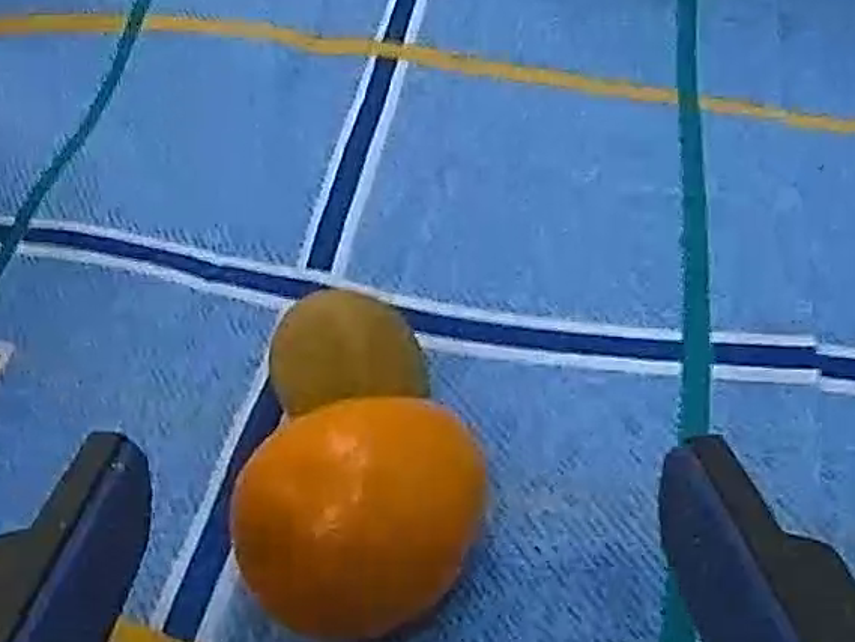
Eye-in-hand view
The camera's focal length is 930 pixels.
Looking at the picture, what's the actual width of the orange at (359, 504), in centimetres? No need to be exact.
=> 4 cm.
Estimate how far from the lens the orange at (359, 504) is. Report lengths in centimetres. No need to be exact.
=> 12 cm.
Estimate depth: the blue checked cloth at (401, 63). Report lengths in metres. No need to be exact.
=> 0.24 m.
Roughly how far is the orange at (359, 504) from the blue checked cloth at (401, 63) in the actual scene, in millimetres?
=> 140 mm.
